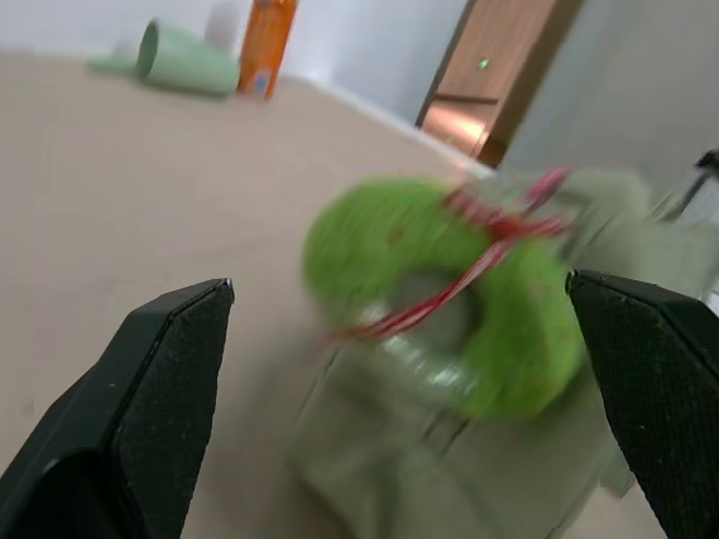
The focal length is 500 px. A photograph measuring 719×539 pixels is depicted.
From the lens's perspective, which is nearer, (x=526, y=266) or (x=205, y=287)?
(x=205, y=287)

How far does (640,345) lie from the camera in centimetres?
7.9

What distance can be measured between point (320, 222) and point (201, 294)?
0.086 meters

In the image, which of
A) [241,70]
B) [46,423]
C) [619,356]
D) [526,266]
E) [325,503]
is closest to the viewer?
[46,423]

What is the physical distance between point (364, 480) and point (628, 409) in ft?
0.424

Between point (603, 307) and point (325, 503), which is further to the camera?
point (325, 503)

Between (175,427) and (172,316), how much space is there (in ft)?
0.056

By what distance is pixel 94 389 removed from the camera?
0.064 m

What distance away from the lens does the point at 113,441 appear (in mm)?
58

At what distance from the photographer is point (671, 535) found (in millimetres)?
70

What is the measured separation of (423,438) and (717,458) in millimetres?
125

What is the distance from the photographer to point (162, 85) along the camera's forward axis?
60.5 centimetres

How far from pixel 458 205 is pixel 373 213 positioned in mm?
27

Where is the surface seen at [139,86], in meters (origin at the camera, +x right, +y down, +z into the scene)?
(-0.257, -0.215, 0.575)

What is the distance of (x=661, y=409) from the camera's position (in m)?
0.073

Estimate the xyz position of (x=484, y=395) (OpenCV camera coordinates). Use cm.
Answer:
(3.8, 3.8, 15.0)

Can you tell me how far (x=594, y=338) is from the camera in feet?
0.311

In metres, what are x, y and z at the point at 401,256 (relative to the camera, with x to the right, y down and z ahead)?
(0.014, -0.004, 0.159)

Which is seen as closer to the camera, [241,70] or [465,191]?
[465,191]

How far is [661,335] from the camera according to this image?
7.3 centimetres

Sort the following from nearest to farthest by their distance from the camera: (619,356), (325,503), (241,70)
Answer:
(619,356) < (325,503) < (241,70)

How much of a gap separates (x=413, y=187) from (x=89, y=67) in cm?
56.5

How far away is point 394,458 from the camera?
0.184m
